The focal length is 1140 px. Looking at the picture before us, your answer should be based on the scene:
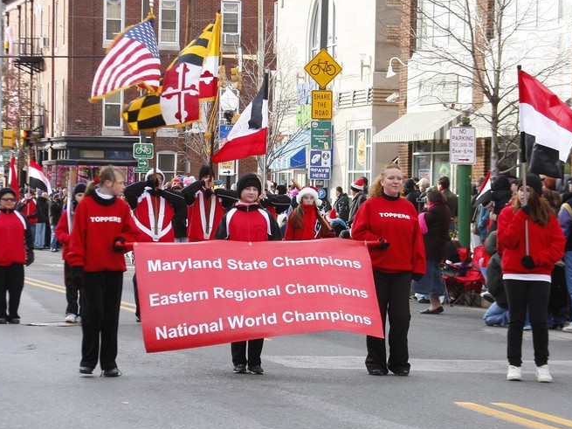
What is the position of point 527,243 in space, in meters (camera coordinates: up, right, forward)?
(-0.27, 2.27, 10.73)

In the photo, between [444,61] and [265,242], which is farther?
[444,61]

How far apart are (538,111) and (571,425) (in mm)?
4111

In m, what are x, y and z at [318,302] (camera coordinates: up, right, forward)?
(-0.86, 0.32, 11.18)

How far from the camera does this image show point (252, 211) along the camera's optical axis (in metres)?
11.4

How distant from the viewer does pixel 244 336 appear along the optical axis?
10.8m

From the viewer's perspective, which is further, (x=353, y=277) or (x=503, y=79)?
(x=503, y=79)

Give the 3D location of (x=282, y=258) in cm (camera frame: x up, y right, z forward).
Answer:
(-43, -3, 1126)

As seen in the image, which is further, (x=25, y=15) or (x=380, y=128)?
(x=25, y=15)

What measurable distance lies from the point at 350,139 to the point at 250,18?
21637 millimetres

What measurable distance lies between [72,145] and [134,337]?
46011mm

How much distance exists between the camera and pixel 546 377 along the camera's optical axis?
10.8m

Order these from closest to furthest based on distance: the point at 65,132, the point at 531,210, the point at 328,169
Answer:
the point at 531,210 → the point at 328,169 → the point at 65,132

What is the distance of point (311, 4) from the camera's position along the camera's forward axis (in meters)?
43.8

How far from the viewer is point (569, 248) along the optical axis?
15.5 meters

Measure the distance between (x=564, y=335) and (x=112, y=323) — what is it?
23.5ft

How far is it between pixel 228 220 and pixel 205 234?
320 centimetres

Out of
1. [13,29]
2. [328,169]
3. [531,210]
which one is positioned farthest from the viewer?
[13,29]

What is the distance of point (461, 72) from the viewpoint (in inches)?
1204

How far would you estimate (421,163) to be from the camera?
35.1m

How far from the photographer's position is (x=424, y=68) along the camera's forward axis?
106ft

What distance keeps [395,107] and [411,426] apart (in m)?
30.8

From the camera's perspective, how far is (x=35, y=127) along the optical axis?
64.3 meters
